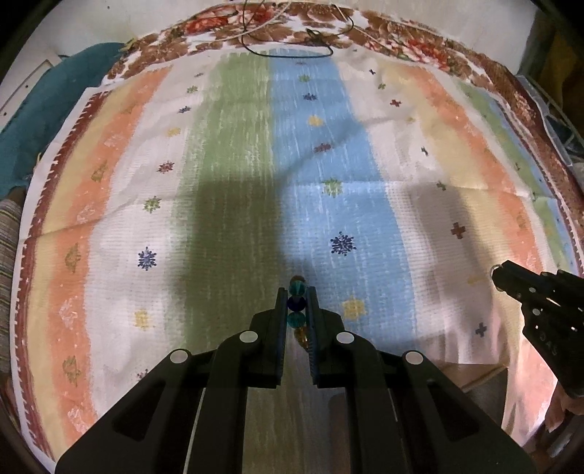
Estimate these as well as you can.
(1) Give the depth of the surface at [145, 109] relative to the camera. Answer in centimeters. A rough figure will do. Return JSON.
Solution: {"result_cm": 27}
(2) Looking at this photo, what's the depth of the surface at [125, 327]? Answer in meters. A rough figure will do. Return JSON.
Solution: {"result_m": 0.15}
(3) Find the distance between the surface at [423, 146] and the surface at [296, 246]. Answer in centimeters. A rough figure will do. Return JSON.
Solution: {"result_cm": 22}
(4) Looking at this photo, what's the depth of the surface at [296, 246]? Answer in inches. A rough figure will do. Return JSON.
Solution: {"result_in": 8}
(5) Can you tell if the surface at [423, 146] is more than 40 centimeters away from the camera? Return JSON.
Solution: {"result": false}
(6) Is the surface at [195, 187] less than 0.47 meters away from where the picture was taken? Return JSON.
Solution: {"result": true}
